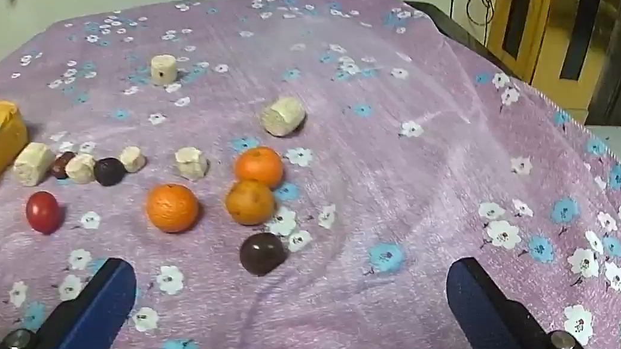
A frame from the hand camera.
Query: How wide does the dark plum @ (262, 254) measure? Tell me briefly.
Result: I'd put it at 2.8 cm.
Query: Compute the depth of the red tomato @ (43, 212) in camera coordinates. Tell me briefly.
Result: I'd say 22.3 cm.
